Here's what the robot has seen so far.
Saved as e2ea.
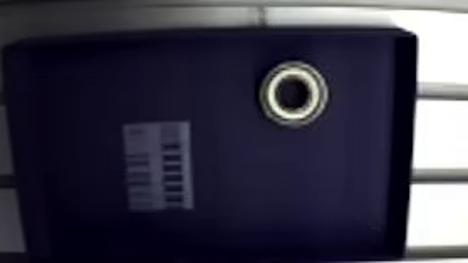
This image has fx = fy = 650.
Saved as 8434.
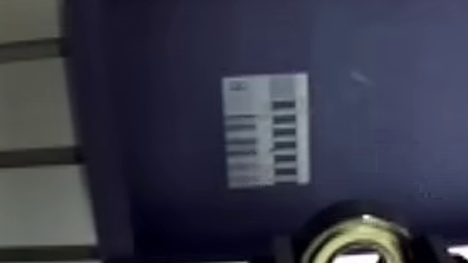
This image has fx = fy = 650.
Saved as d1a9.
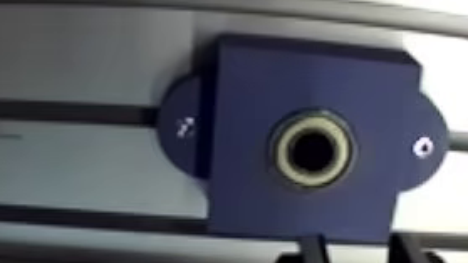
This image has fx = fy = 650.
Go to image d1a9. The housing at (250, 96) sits twenty-three centimetres from the camera.
